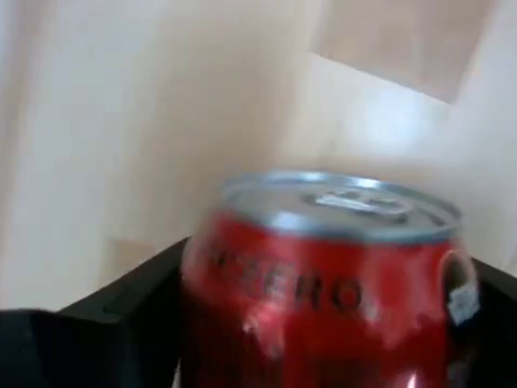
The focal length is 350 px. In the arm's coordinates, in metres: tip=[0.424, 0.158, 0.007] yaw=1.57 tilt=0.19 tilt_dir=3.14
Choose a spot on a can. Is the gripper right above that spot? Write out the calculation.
Can: pixel (331, 283)
Spot straight below the gripper: (314, 254)
Error right in the image ≈ -0.001 m
Error up in the image ≈ 0.010 m (measured parallel to the ground, though from here the point appears below the landing spot)
Image right, in the arm's axes = (cos(yaw), sin(yaw)) = (cos(1.57), sin(1.57)) = (0.001, 1.000)
Image up, in the arm's axes = (-sin(yaw), cos(yaw)) = (-1.000, 0.001)
Move = error right × image right + error up × image up = -0.001 × (0.001, 1.000) + 0.010 × (-1.000, 0.001) = (-0.010, -0.001) m
Goal = tip + move = (0.424, 0.158) + (-0.010, -0.001) = (0.414, 0.157) m
Distance to move = √((-0.010)² + (-0.001)²) = 0.010 m
Lined up (within 0.02 m)? 0.010 < 0.02, so yes
